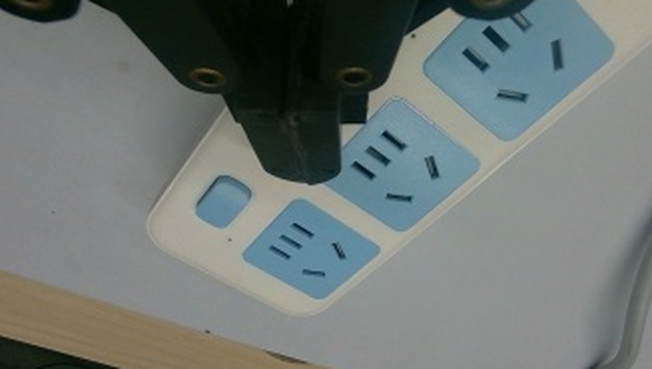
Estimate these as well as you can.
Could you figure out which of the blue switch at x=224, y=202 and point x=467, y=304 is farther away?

Point x=467, y=304

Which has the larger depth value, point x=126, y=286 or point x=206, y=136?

Point x=126, y=286

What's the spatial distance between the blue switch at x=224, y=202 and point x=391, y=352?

13.8 cm

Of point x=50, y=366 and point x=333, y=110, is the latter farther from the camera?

No

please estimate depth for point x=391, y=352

22.3 cm

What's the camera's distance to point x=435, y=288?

19.4 cm

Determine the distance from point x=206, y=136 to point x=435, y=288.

12.5 cm

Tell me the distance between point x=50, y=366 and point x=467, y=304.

120.9 cm

